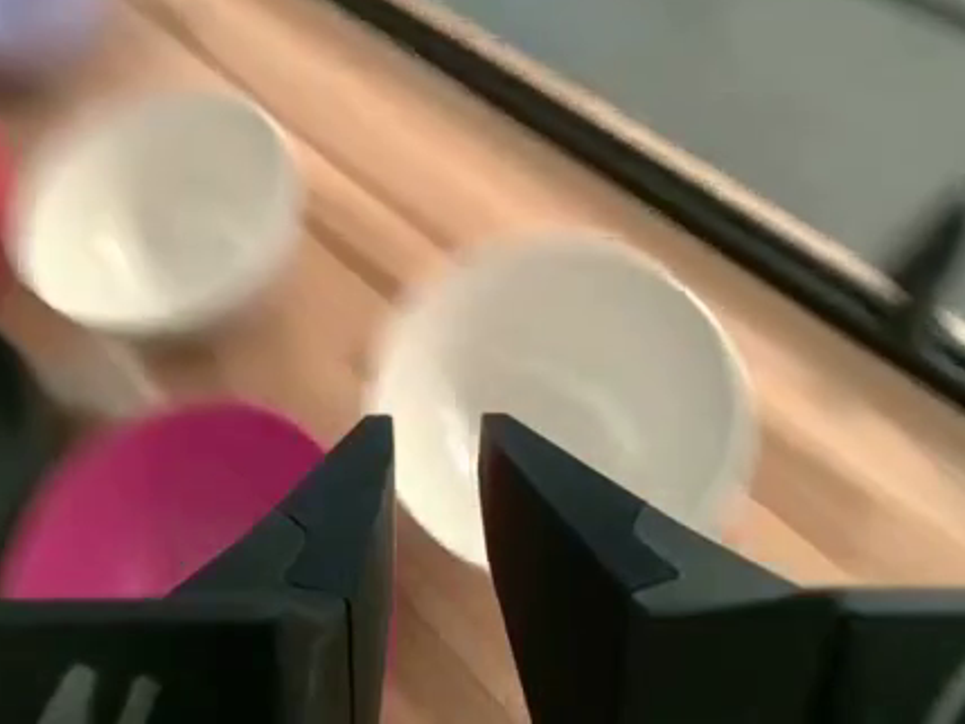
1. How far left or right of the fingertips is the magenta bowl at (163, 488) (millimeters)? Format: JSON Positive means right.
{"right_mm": -110}
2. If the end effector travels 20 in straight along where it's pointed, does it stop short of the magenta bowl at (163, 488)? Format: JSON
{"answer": false}
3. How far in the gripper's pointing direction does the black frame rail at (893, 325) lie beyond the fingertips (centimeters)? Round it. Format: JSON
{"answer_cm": 24}
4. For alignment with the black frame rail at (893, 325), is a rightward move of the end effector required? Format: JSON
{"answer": true}
